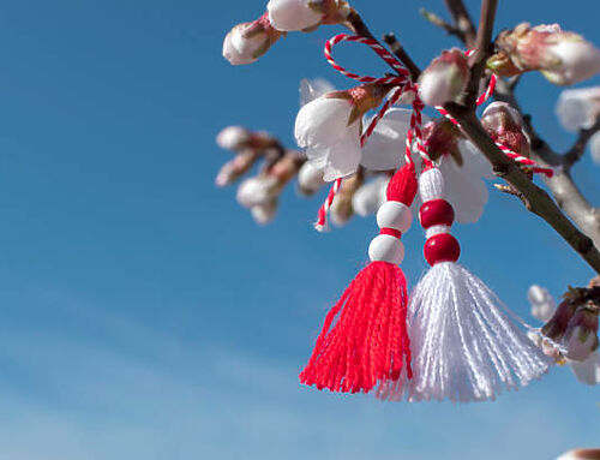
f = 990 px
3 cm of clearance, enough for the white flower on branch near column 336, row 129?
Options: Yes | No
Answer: Yes
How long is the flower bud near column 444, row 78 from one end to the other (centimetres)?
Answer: 1.3 cm
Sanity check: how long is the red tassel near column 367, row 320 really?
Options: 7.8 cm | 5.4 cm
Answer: 5.4 cm
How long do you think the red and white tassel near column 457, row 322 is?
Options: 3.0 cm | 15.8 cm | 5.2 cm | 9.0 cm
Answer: 5.2 cm
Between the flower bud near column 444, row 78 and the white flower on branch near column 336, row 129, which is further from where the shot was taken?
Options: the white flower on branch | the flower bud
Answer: the white flower on branch
